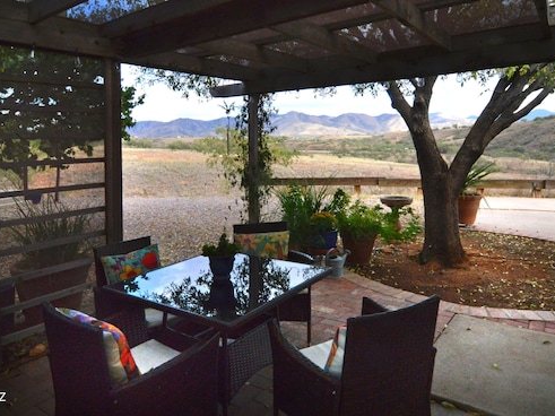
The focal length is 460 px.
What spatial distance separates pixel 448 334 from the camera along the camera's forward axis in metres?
3.18

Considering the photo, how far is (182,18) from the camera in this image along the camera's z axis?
113 inches

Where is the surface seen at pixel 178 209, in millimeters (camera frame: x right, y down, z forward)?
(-2226, 38, 10291)

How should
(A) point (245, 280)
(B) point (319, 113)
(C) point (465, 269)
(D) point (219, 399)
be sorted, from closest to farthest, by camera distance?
(D) point (219, 399)
(A) point (245, 280)
(C) point (465, 269)
(B) point (319, 113)

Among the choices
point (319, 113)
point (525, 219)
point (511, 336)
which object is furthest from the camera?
point (319, 113)

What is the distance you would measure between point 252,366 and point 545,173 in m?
17.9

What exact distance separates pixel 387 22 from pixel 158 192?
35.5ft

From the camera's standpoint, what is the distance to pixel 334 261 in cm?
443

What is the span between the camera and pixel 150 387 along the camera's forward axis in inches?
62.9

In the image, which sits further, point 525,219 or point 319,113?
point 319,113

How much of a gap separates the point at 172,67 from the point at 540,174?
54.6ft

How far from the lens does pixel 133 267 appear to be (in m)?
2.85

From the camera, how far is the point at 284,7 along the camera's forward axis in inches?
98.6

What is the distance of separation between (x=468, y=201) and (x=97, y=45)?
5.83m

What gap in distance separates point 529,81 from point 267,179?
3.01 metres

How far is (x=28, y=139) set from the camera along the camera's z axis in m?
2.95

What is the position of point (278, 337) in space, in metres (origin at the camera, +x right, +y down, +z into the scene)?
(0.00, 0.52, 1.85)

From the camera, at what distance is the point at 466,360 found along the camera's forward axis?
2.80 metres

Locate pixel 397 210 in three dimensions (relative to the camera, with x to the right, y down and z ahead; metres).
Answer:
(1.46, 0.03, 5.59)

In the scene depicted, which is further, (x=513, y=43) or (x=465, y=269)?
(x=465, y=269)

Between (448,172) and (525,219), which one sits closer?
(448,172)

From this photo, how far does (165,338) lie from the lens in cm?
233

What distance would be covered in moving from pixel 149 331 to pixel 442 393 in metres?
1.60
